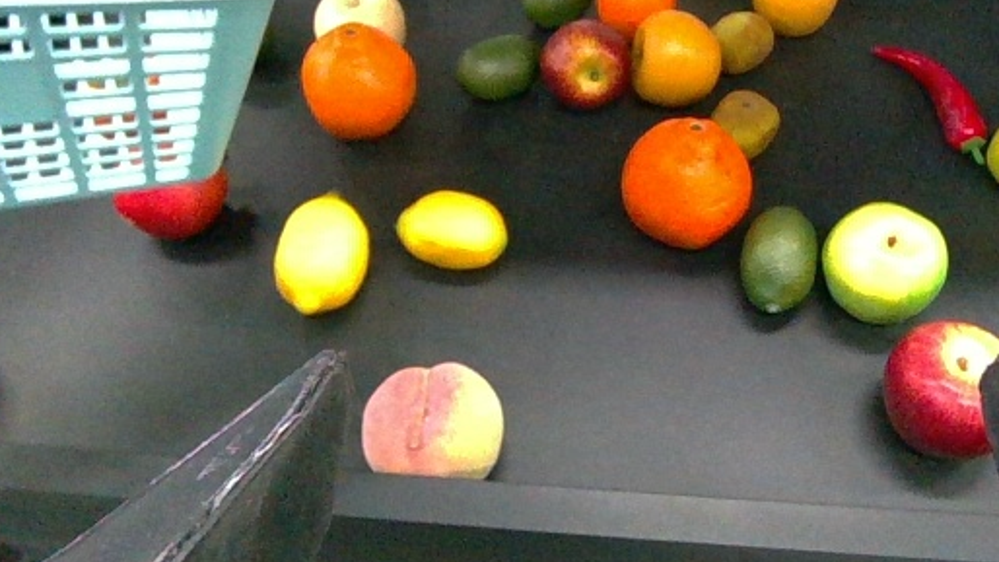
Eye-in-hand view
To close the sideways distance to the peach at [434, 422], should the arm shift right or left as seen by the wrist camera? Left
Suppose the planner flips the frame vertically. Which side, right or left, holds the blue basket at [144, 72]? Left
